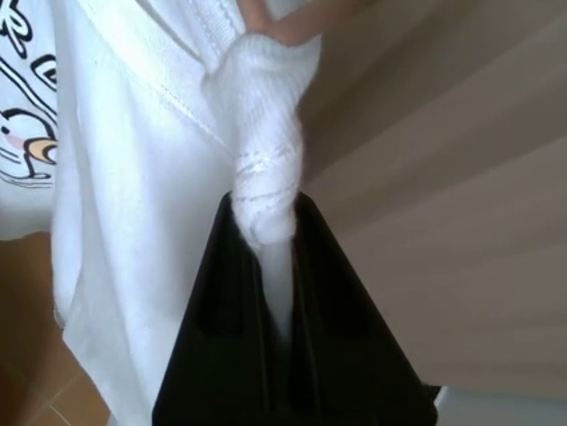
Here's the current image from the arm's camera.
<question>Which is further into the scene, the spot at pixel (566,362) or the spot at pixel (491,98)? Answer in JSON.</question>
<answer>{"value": "spot at pixel (566,362)"}</answer>
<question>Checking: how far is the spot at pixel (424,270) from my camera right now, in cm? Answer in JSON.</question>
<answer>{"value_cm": 108.5}</answer>
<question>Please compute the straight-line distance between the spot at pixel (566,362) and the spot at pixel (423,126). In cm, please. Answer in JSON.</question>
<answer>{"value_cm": 60.6}</answer>
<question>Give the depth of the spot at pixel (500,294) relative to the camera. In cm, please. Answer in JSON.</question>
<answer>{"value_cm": 99.5}</answer>
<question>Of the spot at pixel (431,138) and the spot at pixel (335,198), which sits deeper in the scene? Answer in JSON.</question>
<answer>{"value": "spot at pixel (335,198)"}</answer>
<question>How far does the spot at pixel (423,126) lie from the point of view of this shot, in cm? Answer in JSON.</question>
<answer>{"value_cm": 82.3}</answer>
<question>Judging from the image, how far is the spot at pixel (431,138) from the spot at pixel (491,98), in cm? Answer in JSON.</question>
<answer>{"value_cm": 13.9}</answer>
